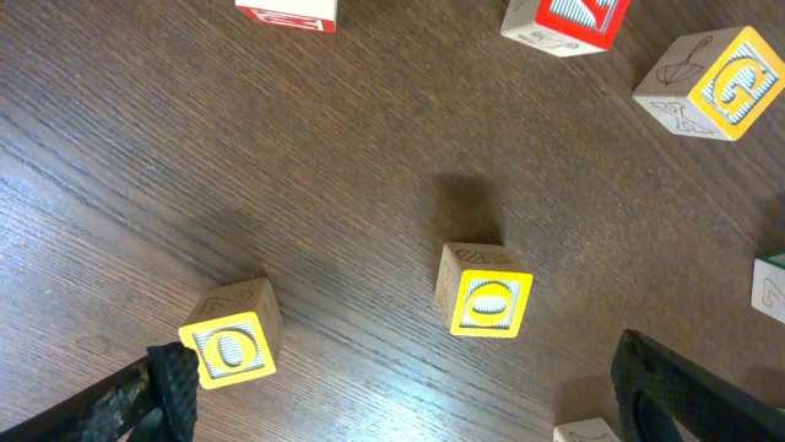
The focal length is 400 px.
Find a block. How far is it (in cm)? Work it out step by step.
Position in the image: (707, 91)
Endpoints: (671, 45), (756, 118)
Span in pixels = √((756 - 671)² + (118 - 45)²) = 112 px
True span ≈ 4.3 cm
Depth = focal length × true span / span in pixels = 400 × 4.3 / 112 = 15.4 cm
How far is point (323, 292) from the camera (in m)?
0.187
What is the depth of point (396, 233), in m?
0.182
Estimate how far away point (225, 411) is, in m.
0.200
